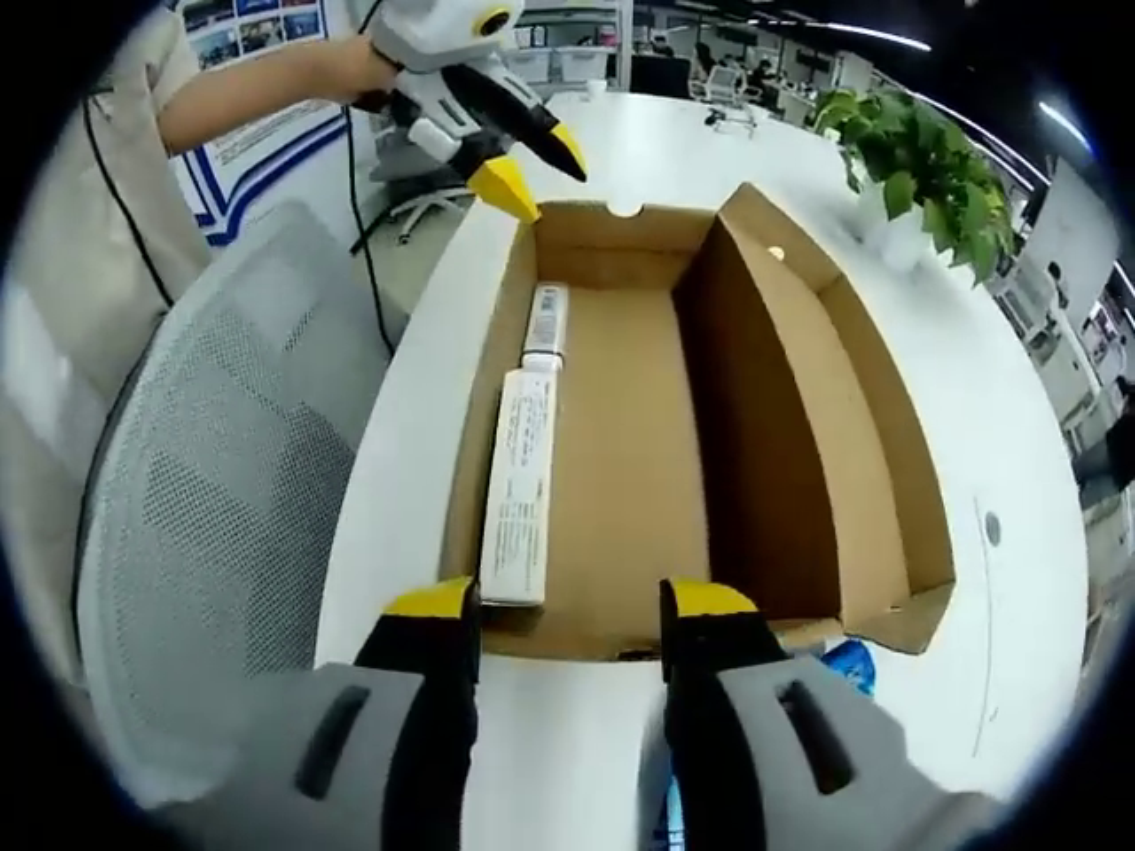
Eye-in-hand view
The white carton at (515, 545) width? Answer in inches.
1.0in
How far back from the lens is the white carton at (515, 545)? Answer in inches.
5.8in
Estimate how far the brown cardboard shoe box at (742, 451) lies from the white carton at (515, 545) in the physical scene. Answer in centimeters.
14.5cm
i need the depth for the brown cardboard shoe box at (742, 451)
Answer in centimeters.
20.9cm
